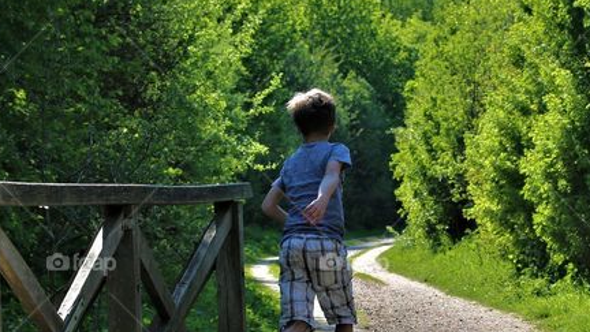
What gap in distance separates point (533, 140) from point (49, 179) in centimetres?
1190

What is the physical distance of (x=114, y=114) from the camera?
16.5 m

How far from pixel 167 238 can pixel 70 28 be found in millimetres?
3030

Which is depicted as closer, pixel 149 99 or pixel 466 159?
pixel 149 99

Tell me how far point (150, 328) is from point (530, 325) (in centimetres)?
1243

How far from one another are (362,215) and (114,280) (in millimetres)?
53658

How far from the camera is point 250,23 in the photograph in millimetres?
26218

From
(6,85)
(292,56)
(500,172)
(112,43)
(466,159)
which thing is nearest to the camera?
(6,85)

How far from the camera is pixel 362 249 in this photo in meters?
48.2

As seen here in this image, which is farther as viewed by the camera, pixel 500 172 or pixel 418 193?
pixel 418 193

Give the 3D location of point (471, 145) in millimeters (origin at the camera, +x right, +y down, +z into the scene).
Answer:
(4105, -475, 31240)

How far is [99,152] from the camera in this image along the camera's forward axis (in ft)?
49.2

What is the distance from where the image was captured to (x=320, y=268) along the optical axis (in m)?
7.52

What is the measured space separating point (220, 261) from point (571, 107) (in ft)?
44.0

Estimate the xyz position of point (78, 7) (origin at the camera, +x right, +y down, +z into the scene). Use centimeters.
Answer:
(-251, -183, 1578)

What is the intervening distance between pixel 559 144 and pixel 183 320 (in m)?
14.4

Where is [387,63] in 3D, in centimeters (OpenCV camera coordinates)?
(452, -501, 6625)

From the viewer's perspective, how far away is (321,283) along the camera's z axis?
7528mm

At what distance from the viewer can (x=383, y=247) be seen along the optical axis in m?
49.0

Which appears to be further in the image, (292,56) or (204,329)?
(292,56)

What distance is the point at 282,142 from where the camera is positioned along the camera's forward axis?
46.5 m

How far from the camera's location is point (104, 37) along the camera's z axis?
18.0 m

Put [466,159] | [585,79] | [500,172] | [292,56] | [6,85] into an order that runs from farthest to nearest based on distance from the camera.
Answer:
[292,56], [466,159], [500,172], [585,79], [6,85]
